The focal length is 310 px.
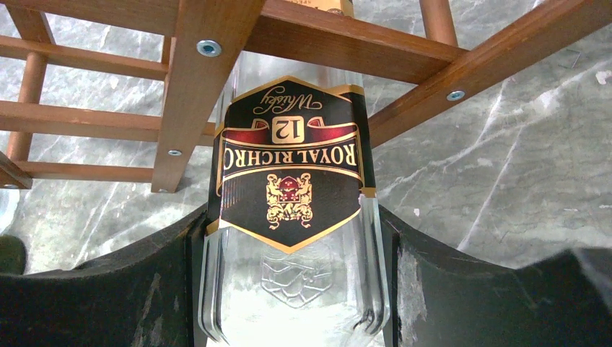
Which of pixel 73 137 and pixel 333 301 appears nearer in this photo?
pixel 333 301

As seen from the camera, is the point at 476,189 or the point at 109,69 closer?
the point at 476,189

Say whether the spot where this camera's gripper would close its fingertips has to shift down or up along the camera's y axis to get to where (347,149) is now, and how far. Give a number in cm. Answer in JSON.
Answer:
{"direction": "up", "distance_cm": 2.7}

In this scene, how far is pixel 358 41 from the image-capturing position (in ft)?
0.363

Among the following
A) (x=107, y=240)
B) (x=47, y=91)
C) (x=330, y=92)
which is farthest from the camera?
(x=47, y=91)

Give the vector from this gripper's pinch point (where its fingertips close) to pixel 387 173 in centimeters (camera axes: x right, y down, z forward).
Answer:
(6.1, -1.7, 7.6)

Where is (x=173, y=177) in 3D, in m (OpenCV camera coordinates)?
(-0.104, 0.004, 0.236)

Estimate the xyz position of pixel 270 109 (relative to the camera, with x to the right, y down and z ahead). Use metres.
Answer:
(-0.016, -0.024, 0.122)

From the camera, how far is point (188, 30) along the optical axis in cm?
9.4

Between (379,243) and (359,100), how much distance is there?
0.188 ft

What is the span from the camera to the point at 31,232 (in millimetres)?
343

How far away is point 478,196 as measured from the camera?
0.662 feet

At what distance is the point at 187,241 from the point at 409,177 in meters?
0.161

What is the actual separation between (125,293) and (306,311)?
0.051 metres

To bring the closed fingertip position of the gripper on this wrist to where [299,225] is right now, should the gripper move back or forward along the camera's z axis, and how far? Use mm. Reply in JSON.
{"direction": "back", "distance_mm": 43}

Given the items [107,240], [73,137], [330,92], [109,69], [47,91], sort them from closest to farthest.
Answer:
[330,92] < [109,69] < [107,240] < [73,137] < [47,91]

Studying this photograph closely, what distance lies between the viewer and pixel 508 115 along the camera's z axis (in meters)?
0.207

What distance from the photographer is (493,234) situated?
19.4 centimetres

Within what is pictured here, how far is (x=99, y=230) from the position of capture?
12.14 inches

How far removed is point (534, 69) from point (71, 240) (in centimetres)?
43.5

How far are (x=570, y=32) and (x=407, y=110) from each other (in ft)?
0.212

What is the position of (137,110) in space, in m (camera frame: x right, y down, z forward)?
(-0.186, -0.066, 0.332)

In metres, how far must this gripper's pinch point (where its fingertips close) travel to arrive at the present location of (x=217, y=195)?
0.048

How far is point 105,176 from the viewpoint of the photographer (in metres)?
0.254

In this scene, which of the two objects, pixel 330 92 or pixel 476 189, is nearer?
pixel 330 92

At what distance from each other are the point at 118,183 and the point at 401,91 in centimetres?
28.5

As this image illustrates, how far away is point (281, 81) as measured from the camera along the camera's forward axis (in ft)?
0.416
